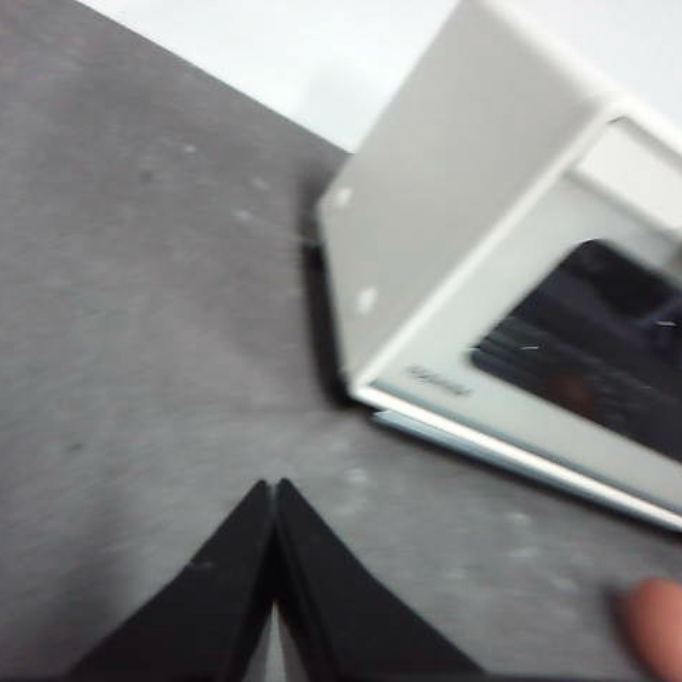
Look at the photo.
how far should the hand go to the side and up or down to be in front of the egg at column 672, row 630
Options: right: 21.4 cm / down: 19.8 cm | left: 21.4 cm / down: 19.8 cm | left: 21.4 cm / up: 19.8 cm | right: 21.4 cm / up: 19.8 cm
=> right: 21.4 cm / down: 19.8 cm
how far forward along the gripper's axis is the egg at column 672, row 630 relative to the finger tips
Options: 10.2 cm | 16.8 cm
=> 16.8 cm
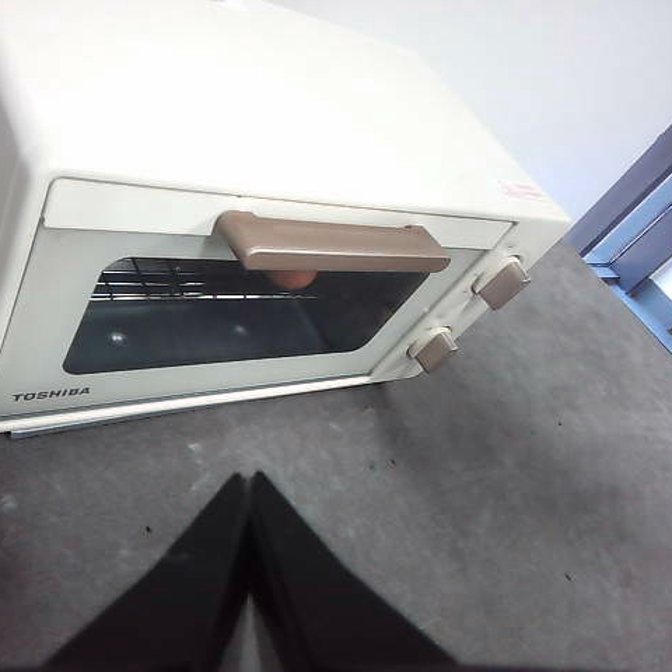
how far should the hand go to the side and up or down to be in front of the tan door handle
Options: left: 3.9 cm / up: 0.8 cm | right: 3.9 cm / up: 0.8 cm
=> right: 3.9 cm / up: 0.8 cm
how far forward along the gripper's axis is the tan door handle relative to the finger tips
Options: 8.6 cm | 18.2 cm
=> 18.2 cm
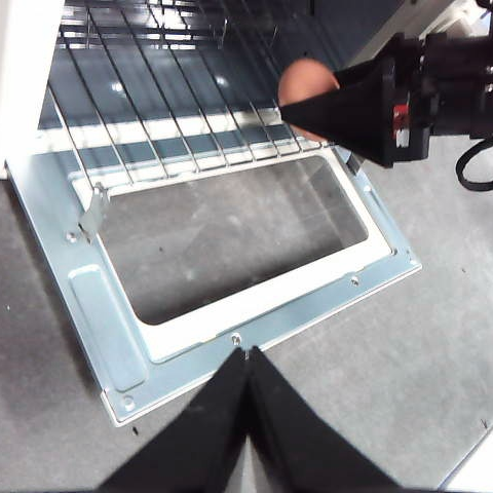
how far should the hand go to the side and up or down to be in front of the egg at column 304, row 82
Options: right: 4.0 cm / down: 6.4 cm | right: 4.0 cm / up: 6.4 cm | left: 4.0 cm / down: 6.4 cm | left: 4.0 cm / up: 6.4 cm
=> right: 4.0 cm / up: 6.4 cm
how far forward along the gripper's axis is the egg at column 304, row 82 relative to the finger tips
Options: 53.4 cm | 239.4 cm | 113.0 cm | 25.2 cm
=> 25.2 cm
